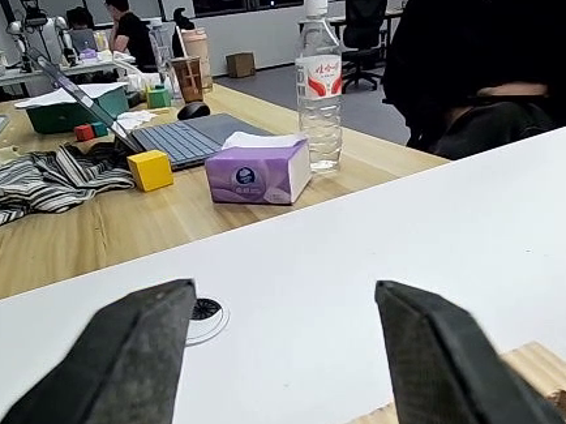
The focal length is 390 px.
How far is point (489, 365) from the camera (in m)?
0.062
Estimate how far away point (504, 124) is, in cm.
81.9
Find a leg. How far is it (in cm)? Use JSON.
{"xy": [487, 128], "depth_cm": 82.3}
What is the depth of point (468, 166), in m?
0.499
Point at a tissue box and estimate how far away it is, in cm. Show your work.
Position in the image: (245, 174)
Opposite edges: (205, 167), (309, 171)
Span in pixels = √((309 − 205)² + (171 − 167)²) = 104 px
Real span ≈ 13.7 cm
Depth = focal length × real span ÷ span in pixels = 390 × 13.7 ÷ 104 = 51.4 cm
